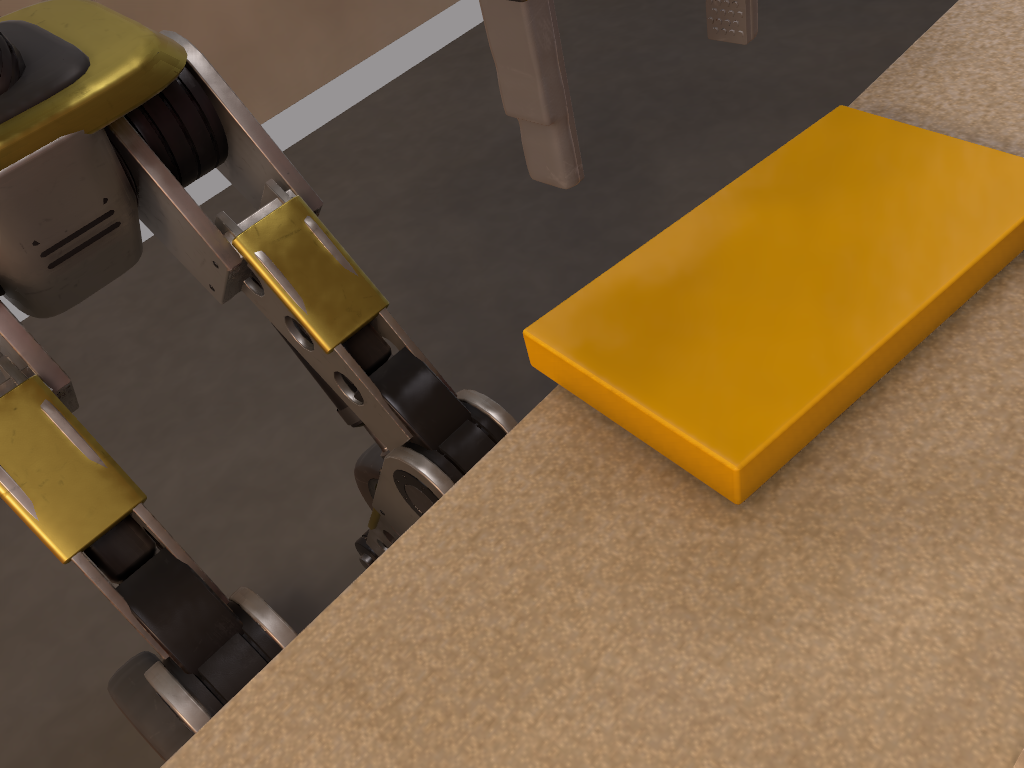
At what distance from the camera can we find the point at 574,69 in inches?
84.85

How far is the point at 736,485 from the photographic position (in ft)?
1.06

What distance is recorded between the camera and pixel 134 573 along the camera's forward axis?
24.69 inches

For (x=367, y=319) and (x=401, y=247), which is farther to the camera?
(x=401, y=247)

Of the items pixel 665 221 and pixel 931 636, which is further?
pixel 665 221

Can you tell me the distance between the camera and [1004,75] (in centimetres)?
49.5

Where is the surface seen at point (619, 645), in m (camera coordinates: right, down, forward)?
(0.036, 0.087, 0.301)

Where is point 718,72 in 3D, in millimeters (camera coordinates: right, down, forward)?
(457, -689, 2002)

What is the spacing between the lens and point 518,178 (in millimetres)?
1858

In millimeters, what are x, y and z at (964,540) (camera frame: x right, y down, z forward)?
(151, 52, 302)

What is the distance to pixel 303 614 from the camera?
3.922ft

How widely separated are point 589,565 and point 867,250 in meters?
0.18

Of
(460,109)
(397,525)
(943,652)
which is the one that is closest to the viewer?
(943,652)

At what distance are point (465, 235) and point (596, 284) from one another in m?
1.37

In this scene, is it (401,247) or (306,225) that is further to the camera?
(401,247)

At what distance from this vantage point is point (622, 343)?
37.3 centimetres

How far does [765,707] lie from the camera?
276mm

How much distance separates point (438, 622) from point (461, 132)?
184.8 centimetres

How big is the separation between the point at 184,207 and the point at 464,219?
1125 millimetres

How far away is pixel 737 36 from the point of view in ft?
1.28

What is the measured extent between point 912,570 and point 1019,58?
352 millimetres

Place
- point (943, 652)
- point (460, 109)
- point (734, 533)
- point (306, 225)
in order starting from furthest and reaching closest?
1. point (460, 109)
2. point (306, 225)
3. point (734, 533)
4. point (943, 652)

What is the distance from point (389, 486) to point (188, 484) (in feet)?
2.44
